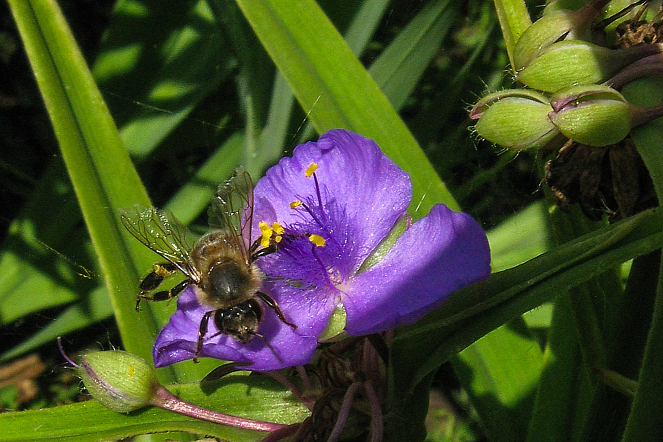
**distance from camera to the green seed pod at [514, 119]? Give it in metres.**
~0.083 m.

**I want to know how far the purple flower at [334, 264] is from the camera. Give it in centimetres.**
~9.2 cm.

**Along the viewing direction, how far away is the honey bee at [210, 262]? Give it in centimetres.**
~9.3 cm.

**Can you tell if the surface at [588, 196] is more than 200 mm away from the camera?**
No.

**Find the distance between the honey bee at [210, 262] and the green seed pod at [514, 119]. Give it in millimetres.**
~33 mm.

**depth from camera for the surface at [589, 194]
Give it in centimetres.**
~8.8 cm.

